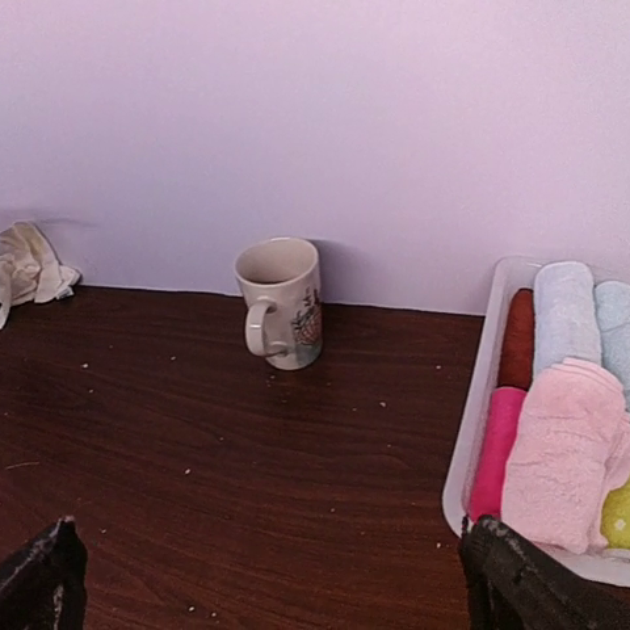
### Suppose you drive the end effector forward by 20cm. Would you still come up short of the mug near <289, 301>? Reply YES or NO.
YES

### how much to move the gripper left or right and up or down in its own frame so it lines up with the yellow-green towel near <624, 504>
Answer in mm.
right 290mm and down 162mm

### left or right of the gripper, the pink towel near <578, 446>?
right

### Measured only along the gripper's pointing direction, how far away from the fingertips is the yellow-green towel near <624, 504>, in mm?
113mm

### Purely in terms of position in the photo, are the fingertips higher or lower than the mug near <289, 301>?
lower

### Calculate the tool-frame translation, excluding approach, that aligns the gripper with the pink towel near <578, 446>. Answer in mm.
right 228mm and down 110mm

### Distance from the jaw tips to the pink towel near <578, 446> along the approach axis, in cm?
14.0cm

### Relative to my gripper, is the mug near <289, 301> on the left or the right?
right

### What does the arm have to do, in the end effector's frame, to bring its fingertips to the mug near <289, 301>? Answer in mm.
right 19mm, down 86mm and forward 362mm

